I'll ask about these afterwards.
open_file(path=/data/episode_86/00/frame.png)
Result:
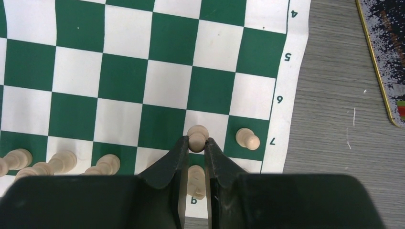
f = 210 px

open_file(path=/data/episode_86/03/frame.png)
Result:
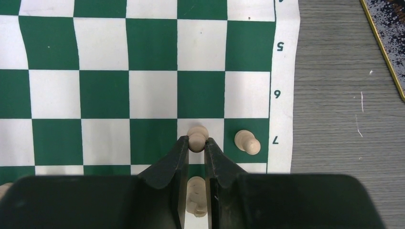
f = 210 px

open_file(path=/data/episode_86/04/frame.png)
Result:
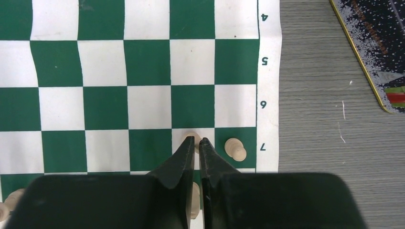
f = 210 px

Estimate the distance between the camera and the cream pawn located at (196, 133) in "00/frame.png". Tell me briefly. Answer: 0.141 metres or so.
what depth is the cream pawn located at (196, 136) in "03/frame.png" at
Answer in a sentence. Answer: Its depth is about 0.135 metres.
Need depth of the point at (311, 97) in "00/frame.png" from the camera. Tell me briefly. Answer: Close to 0.184 metres.
